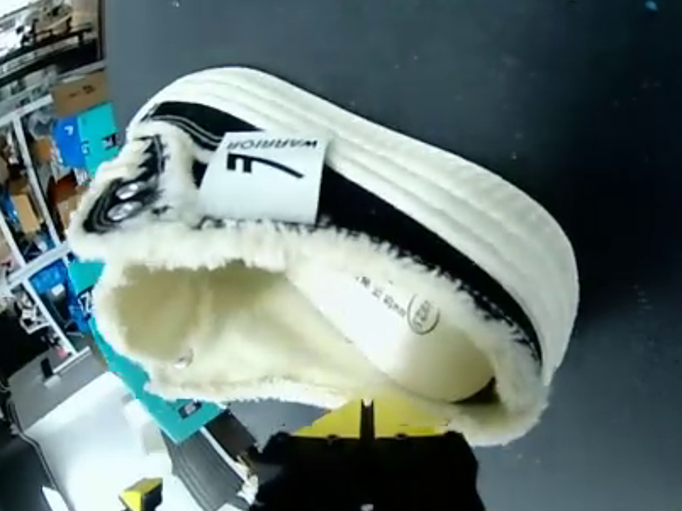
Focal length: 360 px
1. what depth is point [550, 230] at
About 9.2 cm.
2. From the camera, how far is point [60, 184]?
Close to 215.6 cm.
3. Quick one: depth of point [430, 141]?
Its depth is about 11.4 cm.
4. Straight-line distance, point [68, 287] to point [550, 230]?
About 355.1 cm apart.
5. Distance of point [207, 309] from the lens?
Somewhere near 13.6 cm.
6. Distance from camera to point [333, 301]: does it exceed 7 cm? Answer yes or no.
yes
